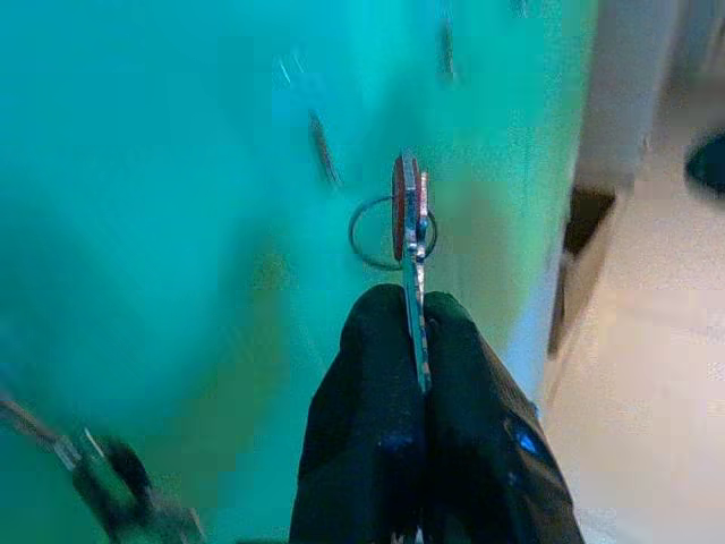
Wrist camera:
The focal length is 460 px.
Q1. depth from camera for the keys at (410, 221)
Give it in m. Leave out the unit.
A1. 0.081

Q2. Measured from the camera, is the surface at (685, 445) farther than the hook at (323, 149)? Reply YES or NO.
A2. YES

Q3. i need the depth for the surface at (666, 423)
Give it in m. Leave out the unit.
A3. 0.830

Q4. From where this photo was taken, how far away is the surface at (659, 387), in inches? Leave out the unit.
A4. 33.6

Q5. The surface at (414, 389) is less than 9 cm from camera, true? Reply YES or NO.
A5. YES

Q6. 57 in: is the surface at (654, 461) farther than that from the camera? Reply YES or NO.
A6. NO

